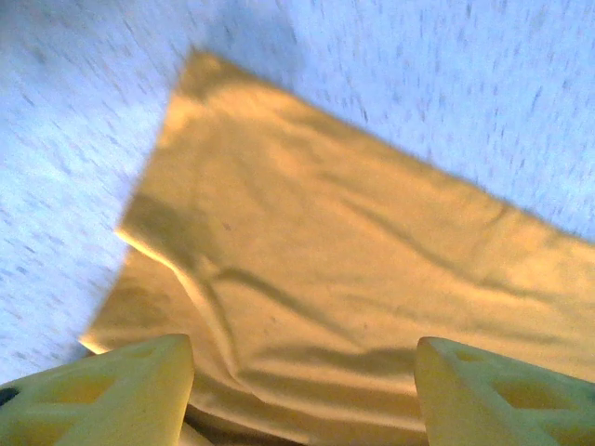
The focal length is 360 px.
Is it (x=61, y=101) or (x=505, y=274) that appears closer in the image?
(x=61, y=101)

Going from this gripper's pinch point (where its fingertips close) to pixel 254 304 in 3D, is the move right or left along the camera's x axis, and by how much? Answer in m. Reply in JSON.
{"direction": "left", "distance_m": 0.025}

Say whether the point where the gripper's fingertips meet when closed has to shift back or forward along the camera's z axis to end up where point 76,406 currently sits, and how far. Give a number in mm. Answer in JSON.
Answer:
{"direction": "back", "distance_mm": 34}

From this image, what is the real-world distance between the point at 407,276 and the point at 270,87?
5.11 inches

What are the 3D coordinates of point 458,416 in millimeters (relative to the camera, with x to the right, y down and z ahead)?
(31, 37, 69)

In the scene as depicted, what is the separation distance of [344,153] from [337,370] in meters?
0.124

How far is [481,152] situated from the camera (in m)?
0.207

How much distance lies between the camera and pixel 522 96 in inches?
8.14

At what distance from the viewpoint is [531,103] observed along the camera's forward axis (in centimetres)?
20.8

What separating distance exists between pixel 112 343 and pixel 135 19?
6.75 inches

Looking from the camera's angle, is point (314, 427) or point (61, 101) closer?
point (61, 101)

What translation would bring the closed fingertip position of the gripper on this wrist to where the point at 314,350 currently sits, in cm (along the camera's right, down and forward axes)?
(0.9, 3.9, 11.4)

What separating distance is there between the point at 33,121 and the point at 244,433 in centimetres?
20.4

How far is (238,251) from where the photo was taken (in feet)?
0.651

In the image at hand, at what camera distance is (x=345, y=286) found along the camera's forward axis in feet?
0.675

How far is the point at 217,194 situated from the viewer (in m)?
0.195

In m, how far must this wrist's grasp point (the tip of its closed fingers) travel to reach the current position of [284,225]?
0.112

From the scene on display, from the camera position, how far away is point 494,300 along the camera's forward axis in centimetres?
21.2

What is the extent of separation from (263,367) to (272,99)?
0.149 meters

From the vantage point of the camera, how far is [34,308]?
0.191 m

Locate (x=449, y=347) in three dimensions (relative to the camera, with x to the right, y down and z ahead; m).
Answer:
(0.035, 0.028, 0.082)

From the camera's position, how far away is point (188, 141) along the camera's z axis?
191 millimetres

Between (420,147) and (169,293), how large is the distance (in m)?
0.161

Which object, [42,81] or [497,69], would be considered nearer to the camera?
[42,81]

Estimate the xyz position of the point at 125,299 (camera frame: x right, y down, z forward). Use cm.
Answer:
(-9.3, 4.2, 19.5)
